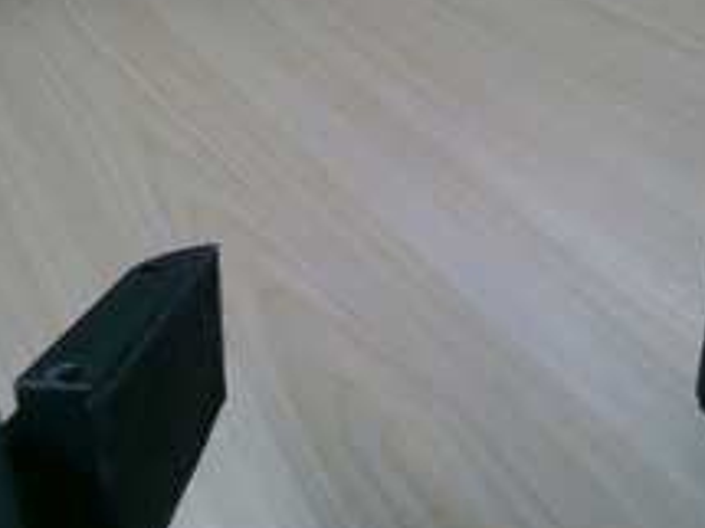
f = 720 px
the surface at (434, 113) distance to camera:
221 millimeters
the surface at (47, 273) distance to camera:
205 millimeters
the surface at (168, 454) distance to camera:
81 millimeters
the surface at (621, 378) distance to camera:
150 millimeters
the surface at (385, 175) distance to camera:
206 millimeters
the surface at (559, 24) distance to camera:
240 millimeters
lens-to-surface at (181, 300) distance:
85 millimeters
